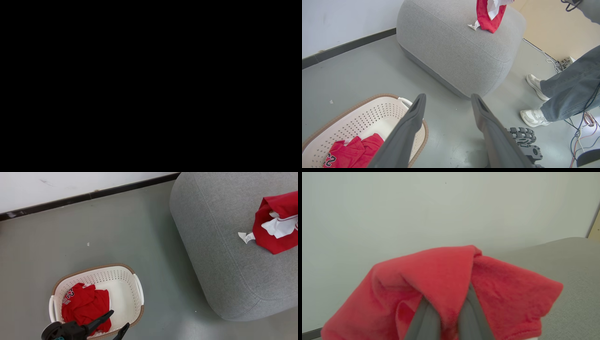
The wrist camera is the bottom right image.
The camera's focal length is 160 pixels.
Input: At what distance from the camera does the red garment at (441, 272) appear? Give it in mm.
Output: 79 mm, roughly.
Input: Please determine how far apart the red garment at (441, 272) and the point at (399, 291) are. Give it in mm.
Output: It's about 26 mm.
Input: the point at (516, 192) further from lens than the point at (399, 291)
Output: Yes.
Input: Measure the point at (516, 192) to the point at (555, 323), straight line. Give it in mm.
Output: Approximately 588 mm.
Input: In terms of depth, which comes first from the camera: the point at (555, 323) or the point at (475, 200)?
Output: Going with the point at (555, 323).
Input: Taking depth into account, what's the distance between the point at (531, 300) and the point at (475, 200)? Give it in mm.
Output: roughly 617 mm
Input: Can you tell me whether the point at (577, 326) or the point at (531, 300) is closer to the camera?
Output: The point at (531, 300) is nearer the lens.
